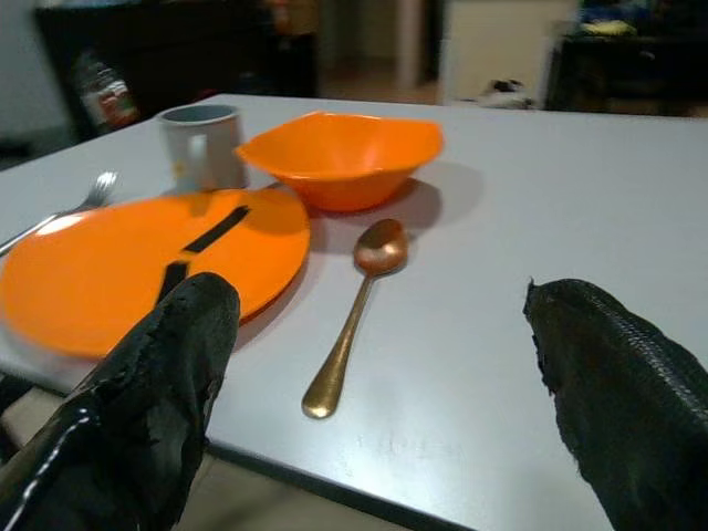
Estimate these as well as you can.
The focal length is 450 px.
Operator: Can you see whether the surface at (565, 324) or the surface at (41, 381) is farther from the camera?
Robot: Farther: the surface at (41, 381)
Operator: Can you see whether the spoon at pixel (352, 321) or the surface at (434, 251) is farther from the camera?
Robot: Farther: the surface at (434, 251)
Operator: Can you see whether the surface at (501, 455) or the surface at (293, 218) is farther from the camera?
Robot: Farther: the surface at (293, 218)
